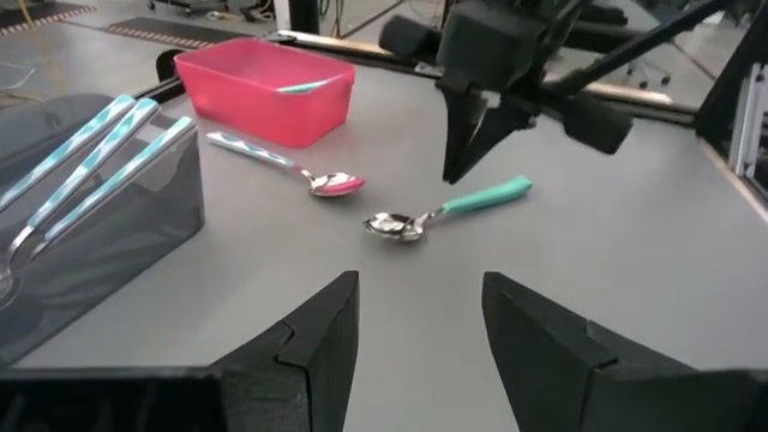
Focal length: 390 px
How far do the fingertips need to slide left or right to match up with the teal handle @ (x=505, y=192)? Maybe 10.5 centimeters to the right.
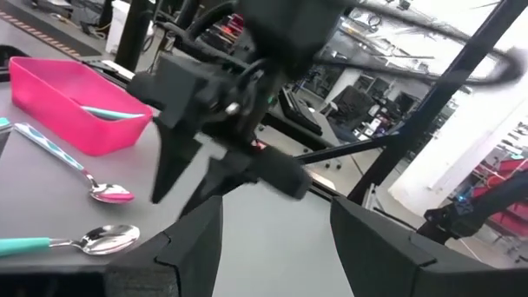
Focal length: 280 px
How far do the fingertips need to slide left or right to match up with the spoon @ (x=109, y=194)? Maybe 19.0 centimeters to the left.
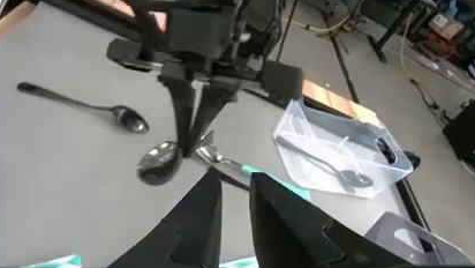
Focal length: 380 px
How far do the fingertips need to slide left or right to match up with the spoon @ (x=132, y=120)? Maybe 11.3 centimeters to the left.
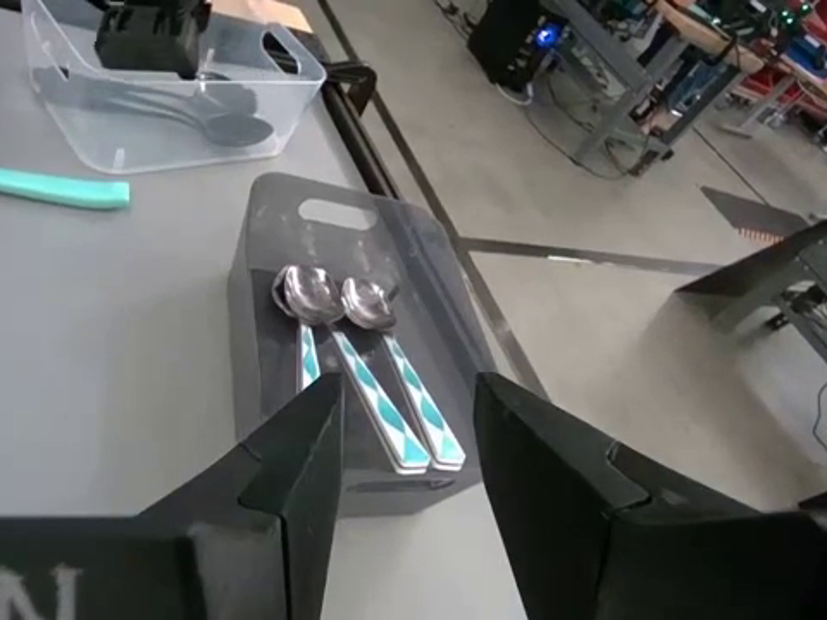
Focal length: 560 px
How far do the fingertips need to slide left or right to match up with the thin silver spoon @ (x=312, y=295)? Maybe 4.9 centimeters to the left.
